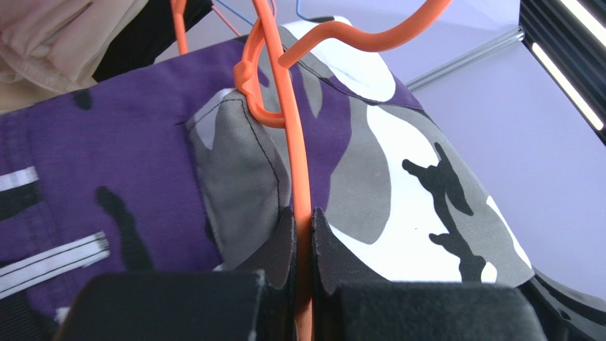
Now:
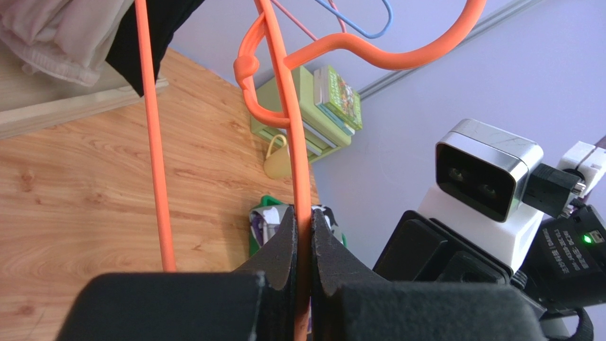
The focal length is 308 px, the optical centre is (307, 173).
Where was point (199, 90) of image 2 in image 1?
hidden
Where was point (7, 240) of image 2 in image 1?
out of view
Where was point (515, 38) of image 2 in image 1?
[468, 84]
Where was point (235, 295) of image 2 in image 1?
on the gripper
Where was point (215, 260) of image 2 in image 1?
hidden
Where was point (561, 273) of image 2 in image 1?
moved
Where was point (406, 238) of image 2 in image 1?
moved
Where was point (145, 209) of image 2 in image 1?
hidden
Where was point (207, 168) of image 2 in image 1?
hidden
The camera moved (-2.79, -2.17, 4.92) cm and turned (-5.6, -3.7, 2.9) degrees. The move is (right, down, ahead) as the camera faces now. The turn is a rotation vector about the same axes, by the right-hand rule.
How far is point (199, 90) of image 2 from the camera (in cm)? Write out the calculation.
Same point in image 1: hidden, so can't triangulate
Estimated depth ~ 78.7 cm
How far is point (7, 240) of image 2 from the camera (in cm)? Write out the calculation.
Same point in image 1: out of view, so can't triangulate
Estimated depth ~ 38.3 cm
